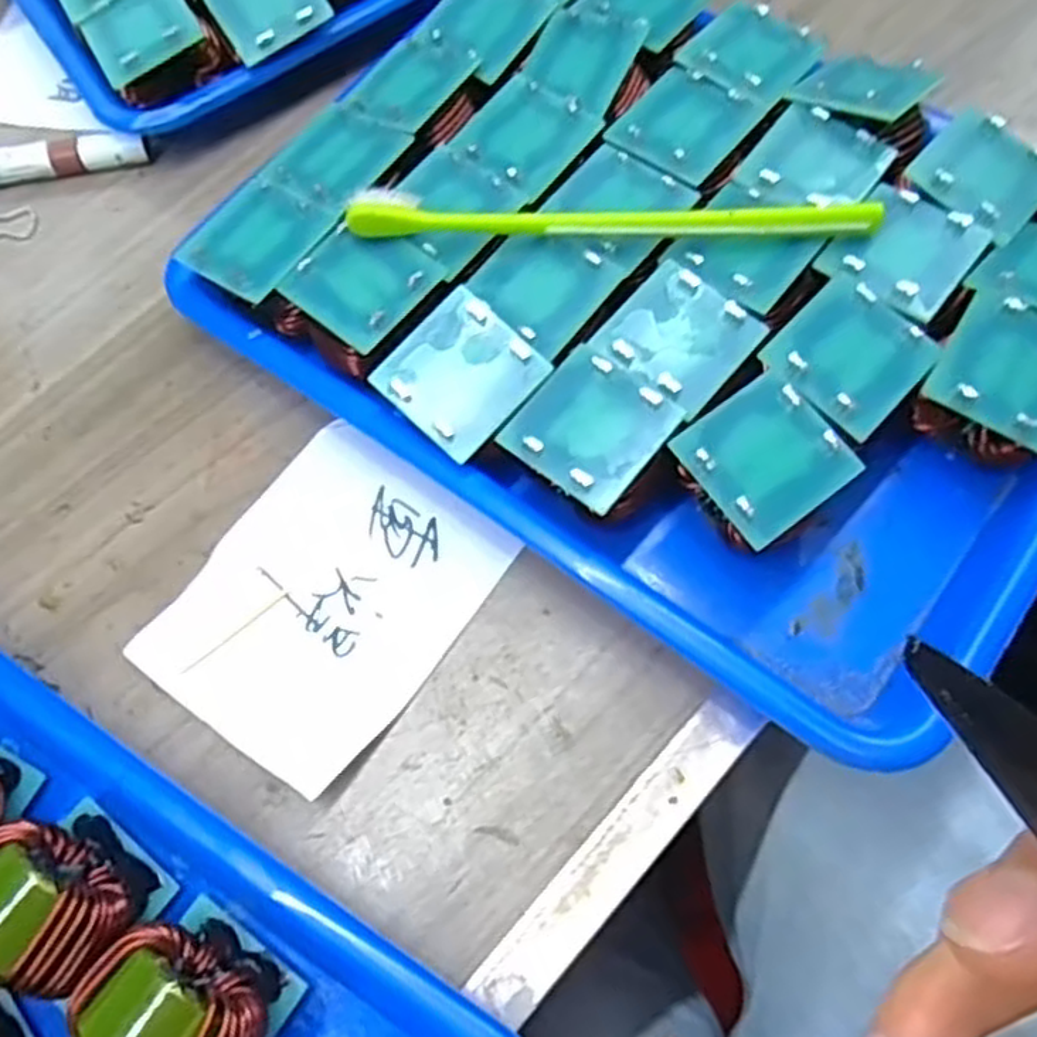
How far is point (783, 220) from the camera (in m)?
0.32
